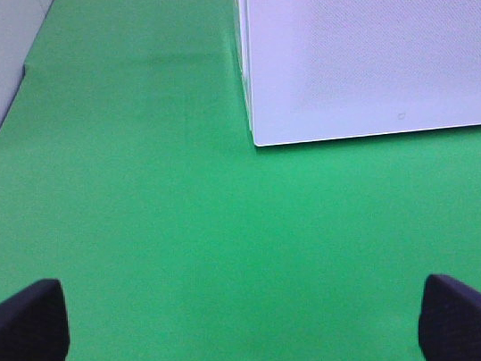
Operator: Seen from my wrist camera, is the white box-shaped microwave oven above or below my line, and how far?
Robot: Estimate: 2.8 centimetres up.
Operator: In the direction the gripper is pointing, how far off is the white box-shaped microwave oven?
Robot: About 40.9 centimetres.
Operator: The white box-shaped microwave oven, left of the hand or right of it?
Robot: For the white box-shaped microwave oven, it's right.
